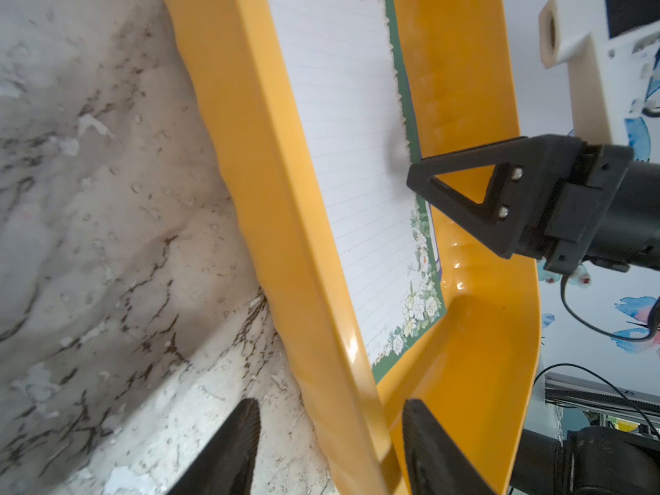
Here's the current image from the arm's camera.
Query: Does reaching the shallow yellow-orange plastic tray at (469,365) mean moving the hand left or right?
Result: Right
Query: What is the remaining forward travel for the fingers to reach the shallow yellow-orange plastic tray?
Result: 11.0 centimetres
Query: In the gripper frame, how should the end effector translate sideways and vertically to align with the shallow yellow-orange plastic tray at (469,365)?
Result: 12.2 centimetres to the right, 10.1 centimetres down
